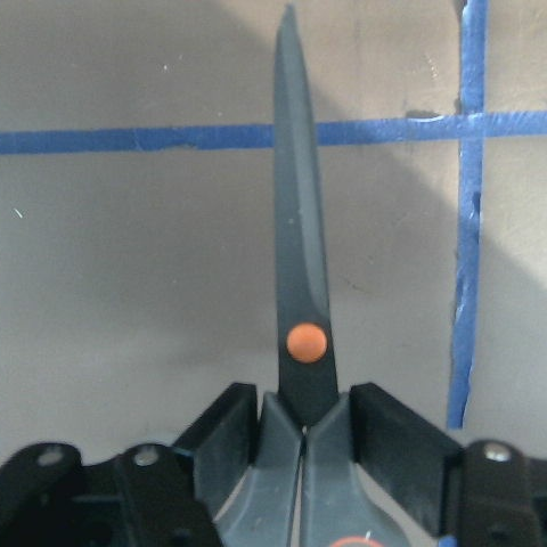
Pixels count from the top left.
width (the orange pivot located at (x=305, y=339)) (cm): 1.0
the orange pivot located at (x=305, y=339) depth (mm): 141
